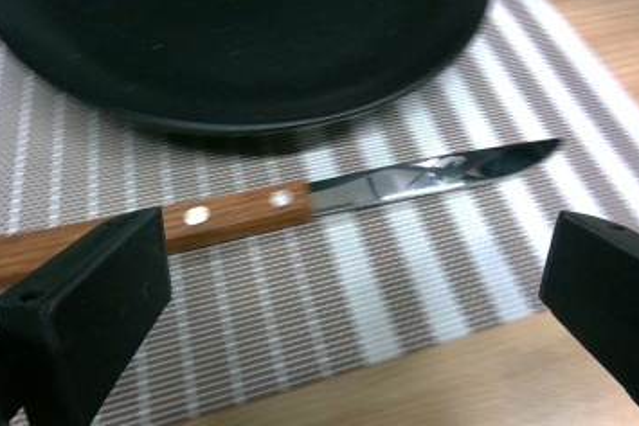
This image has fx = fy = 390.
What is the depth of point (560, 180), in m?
0.149
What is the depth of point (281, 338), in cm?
11.8
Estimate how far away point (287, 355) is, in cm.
11.5
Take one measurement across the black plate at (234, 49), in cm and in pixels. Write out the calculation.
Physical size: about 14.7 cm
Opposite edges: (26, 63), (449, 63)
Size in the image = 449 - 26 = 423 px
